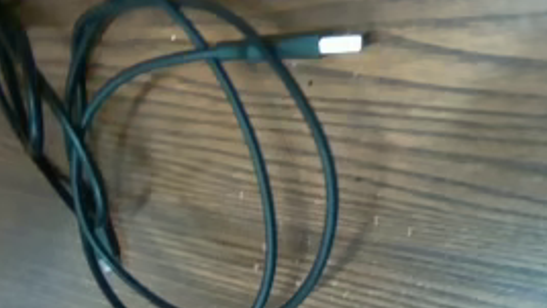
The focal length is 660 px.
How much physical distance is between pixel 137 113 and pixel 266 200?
0.244ft

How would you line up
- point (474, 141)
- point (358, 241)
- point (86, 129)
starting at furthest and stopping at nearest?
point (86, 129) → point (358, 241) → point (474, 141)

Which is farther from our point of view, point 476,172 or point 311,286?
point 311,286

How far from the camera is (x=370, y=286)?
23.8cm

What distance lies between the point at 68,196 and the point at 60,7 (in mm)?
87

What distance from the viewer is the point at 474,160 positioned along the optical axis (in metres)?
0.203

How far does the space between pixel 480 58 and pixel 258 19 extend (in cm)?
8.1

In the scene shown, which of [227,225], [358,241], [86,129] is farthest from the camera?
[86,129]

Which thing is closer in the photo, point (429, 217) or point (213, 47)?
point (429, 217)

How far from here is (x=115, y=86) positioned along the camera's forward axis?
282mm

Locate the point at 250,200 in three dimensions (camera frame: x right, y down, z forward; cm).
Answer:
(-0.9, 1.9, 26.2)

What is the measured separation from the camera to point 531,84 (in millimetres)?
188

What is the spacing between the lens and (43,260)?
35.4 cm

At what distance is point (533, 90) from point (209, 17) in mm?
120

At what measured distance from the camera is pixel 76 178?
30.7 centimetres

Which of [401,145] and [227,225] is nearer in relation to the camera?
[401,145]

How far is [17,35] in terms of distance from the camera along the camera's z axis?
311mm

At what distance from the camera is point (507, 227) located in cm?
20.2

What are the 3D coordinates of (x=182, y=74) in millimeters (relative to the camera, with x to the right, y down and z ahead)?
(-34, -30, 266)

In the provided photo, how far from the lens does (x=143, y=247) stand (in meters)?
0.306

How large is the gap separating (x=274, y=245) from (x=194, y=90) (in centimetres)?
6.8

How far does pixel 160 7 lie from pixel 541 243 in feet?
0.536

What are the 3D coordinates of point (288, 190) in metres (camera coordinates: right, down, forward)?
(0.006, 0.014, 0.249)
